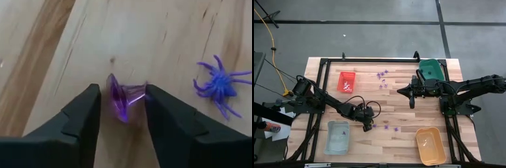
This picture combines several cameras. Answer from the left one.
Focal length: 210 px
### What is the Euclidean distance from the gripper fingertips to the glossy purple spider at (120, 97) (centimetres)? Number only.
0.3

